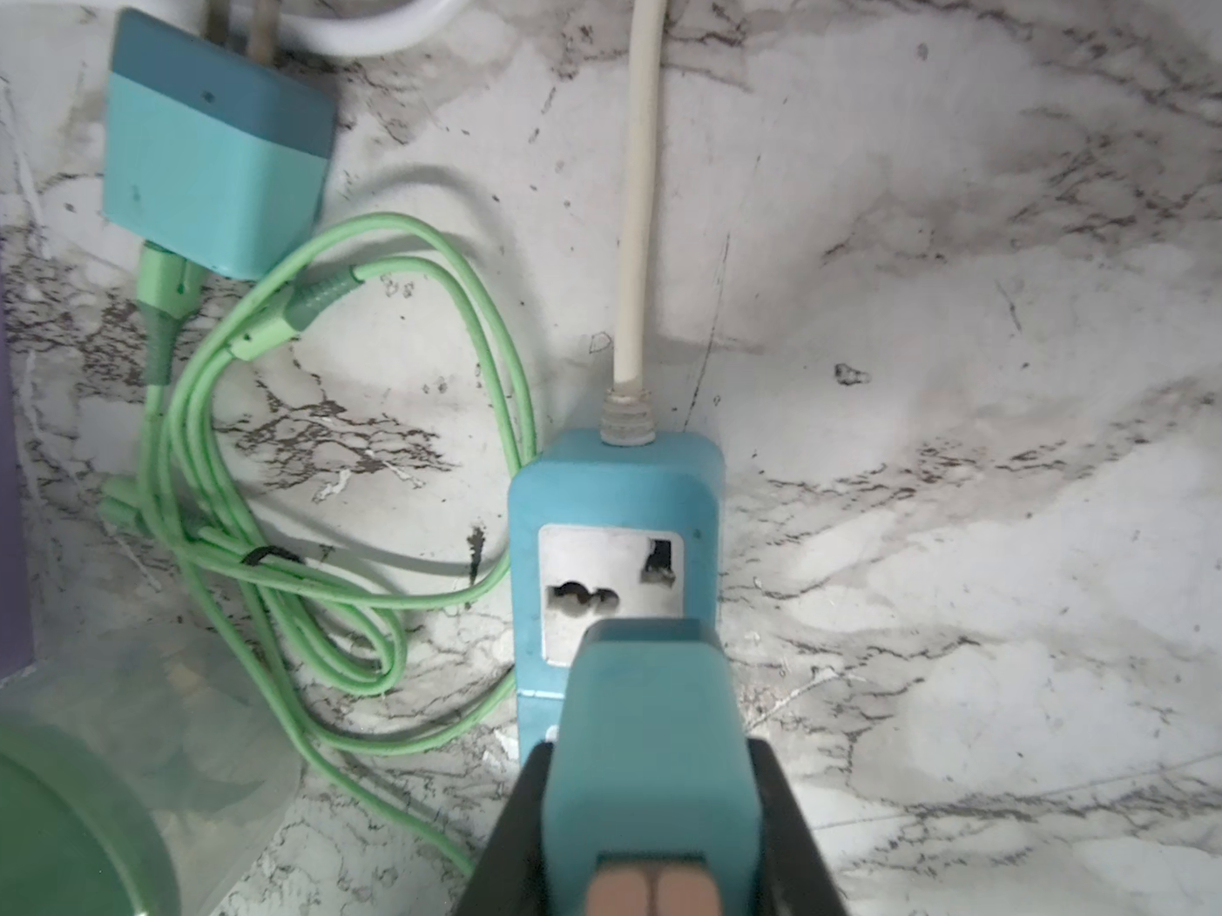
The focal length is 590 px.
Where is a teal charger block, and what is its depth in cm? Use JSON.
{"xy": [220, 134], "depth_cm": 13.3}
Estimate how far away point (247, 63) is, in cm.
13.2
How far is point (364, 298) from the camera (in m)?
0.163
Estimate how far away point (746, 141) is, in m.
0.140
